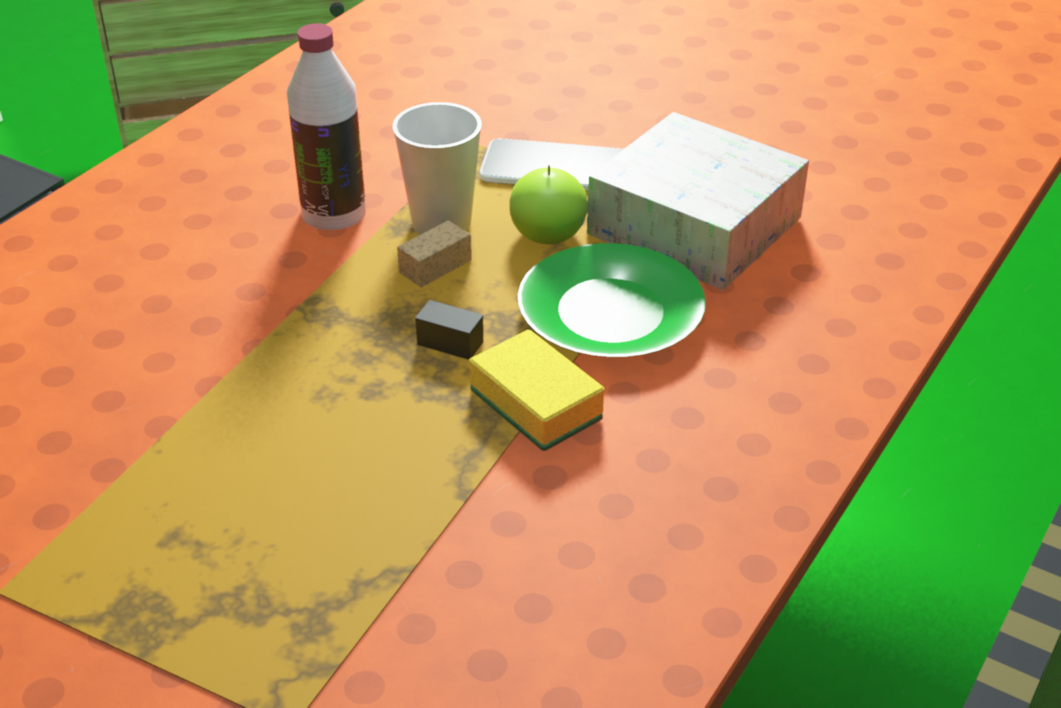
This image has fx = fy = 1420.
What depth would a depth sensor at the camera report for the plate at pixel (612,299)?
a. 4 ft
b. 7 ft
a
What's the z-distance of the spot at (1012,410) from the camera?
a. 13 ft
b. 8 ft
b
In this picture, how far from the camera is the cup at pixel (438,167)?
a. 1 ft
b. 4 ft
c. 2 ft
b
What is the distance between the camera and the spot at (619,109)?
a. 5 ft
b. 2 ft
a
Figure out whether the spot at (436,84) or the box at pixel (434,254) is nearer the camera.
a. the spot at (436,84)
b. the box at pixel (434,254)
b
